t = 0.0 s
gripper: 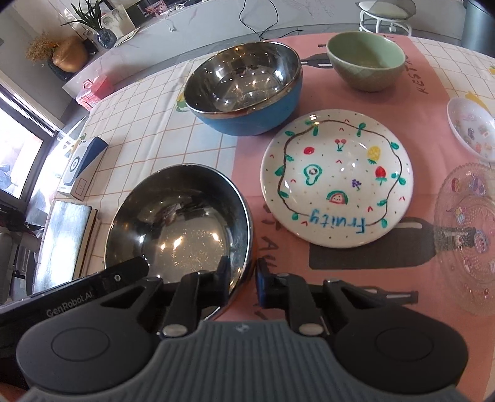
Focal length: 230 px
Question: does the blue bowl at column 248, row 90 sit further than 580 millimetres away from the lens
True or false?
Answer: False.

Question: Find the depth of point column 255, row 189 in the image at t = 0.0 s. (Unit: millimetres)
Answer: About 229 millimetres.

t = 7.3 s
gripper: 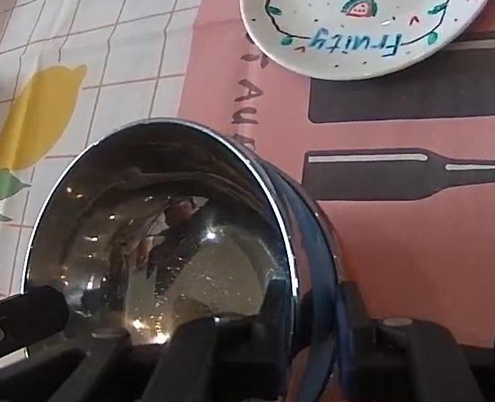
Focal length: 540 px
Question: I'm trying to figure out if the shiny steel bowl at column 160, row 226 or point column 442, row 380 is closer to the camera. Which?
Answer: Point column 442, row 380.

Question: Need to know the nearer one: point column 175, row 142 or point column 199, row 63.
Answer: Point column 175, row 142.

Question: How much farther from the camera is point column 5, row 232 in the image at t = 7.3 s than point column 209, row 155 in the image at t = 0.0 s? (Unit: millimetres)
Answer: 95 millimetres.

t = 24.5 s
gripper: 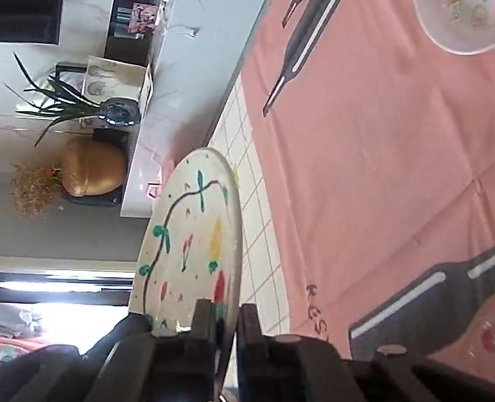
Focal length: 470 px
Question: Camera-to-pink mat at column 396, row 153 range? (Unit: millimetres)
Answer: About 286 millimetres.

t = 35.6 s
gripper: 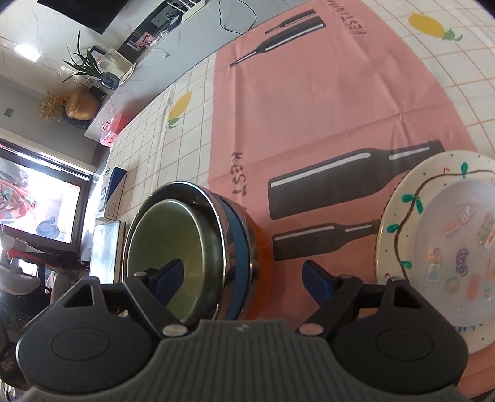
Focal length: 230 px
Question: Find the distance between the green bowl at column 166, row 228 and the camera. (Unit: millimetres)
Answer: About 153 millimetres.

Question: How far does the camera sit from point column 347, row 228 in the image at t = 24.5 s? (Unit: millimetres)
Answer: About 335 millimetres.

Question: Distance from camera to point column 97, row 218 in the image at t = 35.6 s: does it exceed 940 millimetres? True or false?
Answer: False.

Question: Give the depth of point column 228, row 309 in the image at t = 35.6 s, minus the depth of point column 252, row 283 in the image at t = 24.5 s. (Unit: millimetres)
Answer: -374 millimetres.

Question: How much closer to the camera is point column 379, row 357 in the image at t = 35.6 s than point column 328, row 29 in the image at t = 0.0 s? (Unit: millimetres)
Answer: 876 millimetres.

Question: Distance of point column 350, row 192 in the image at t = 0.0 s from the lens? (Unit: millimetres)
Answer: About 190 millimetres.

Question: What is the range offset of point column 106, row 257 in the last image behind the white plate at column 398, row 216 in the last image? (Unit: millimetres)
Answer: About 244 millimetres.

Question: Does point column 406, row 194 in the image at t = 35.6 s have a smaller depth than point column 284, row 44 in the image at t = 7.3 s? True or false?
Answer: True.

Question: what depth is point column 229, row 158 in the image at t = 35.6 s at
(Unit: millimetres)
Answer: About 277 millimetres.

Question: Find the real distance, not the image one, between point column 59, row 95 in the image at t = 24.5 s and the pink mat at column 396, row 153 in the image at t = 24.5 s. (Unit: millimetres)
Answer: About 1972 millimetres.

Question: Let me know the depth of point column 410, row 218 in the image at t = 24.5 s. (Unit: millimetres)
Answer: About 272 millimetres.

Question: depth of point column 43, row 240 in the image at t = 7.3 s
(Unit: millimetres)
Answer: About 169 millimetres.

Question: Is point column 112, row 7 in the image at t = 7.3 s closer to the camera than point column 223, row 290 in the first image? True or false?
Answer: False.

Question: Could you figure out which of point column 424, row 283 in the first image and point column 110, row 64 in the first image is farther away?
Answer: Point column 110, row 64 in the first image.

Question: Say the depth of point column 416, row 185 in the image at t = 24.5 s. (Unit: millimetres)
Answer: About 267 millimetres.

